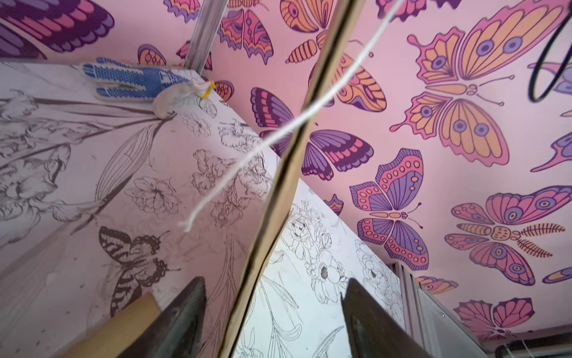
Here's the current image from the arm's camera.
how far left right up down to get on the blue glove left by 9.8 inches, up by 2.6 inches
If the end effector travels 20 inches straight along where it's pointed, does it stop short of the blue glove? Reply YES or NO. NO
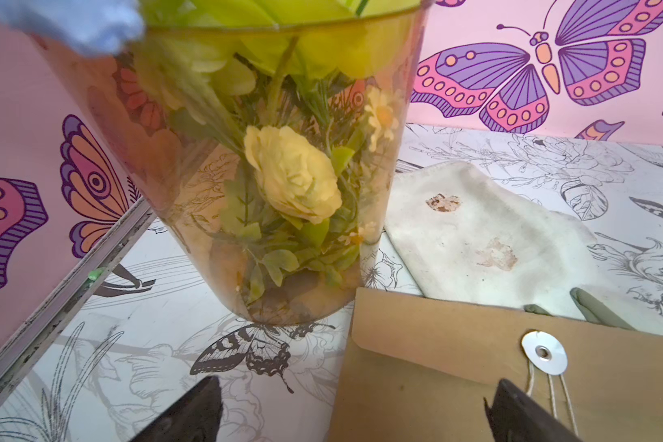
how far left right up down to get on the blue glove left by 1.8 inches, up by 3.8 inches
